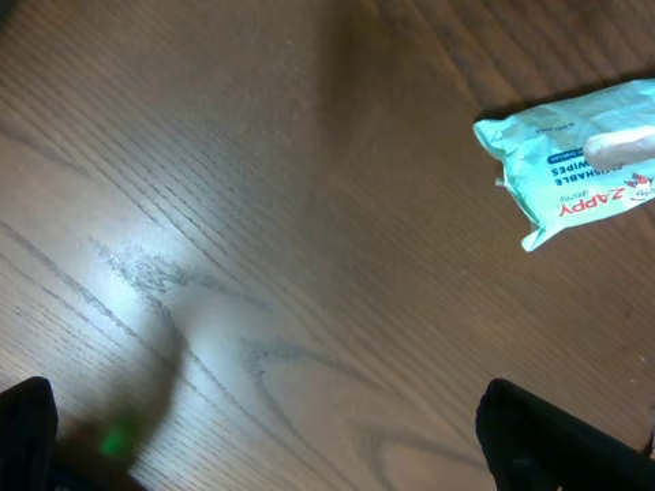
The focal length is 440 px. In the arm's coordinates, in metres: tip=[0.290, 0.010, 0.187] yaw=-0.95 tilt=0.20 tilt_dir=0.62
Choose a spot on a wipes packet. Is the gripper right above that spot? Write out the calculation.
Wipes packet: pixel (621, 123)
Where the gripper would land: (263, 221)
Gap right in the image ≈ 0.194 m
Gap up in the image ≈ 0.064 m
Image right, in the arm's axes = (cos(yaw), sin(yaw)) = (cos(-0.95), sin(-0.95)) = (0.582, -0.813)
Image up, in the arm's axes = (-sin(yaw), cos(yaw)) = (0.813, 0.582)
Move = gap right × image right + gap up × image up = 0.194 × (0.582, -0.813) + 0.064 × (0.813, 0.582) = (0.165, -0.120) m
Target = tip + move = (0.290, 0.010) + (0.165, -0.120) = (0.455, -0.110) m
Distance to move = √(0.165² + (-0.120)²) = 0.204 m
Lined up (within 0.02 m)? 0.204 ≥ 0.02, so no
